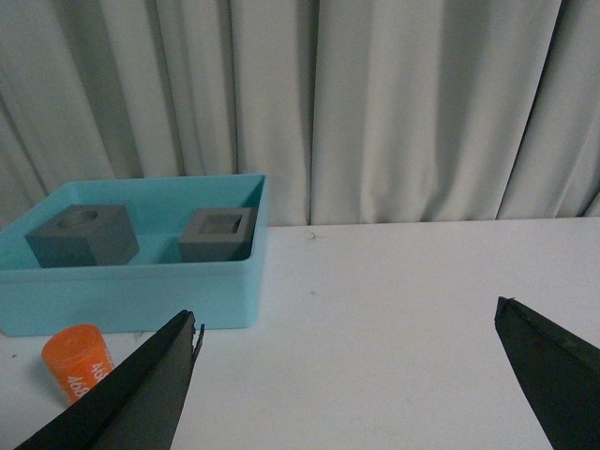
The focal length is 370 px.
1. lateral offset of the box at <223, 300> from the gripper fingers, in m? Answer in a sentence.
The TCP must translate sideways to align with the box at <223, 300>, by 0.094m left.
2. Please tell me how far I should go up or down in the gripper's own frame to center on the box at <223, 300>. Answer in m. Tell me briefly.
You'd move 0.205m down.
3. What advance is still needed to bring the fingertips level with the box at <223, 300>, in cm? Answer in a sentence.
Along the tool axis, the box at <223, 300> sits beyond the tool tip by 24.3cm.
